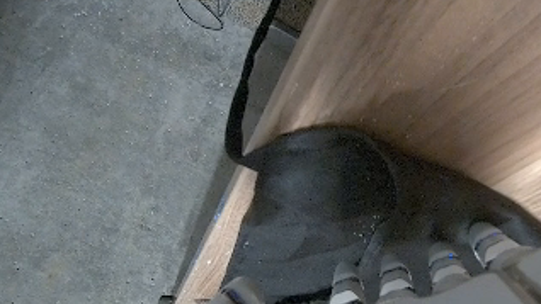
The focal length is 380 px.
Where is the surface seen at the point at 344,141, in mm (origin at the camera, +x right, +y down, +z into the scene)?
(29, -3, 144)

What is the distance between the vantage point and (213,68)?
1115 millimetres

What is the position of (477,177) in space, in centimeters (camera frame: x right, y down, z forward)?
(9.8, 1.1, 16.4)

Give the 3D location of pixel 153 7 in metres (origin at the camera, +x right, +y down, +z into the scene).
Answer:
(-0.295, -0.346, 1.144)

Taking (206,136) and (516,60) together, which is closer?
(516,60)

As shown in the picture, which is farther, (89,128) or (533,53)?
(89,128)

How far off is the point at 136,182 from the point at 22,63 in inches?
13.22

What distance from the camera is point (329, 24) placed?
127 mm

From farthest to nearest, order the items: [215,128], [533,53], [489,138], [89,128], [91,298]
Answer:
[215,128], [89,128], [91,298], [489,138], [533,53]

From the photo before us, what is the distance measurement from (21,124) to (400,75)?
94.1cm

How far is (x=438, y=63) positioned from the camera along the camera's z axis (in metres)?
0.13

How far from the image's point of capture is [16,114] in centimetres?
90.5

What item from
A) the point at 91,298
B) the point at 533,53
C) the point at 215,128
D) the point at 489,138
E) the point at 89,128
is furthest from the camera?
the point at 215,128

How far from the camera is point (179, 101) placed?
103.8cm

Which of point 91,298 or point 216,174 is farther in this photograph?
point 216,174

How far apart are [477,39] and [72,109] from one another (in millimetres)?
964

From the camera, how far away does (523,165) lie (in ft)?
0.50

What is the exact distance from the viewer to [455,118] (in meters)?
0.14

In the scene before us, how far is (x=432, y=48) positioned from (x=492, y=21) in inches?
0.74

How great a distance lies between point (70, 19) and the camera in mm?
1048

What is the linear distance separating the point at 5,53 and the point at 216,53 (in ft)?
1.50

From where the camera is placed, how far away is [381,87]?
140 millimetres

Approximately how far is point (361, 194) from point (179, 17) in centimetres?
110.5
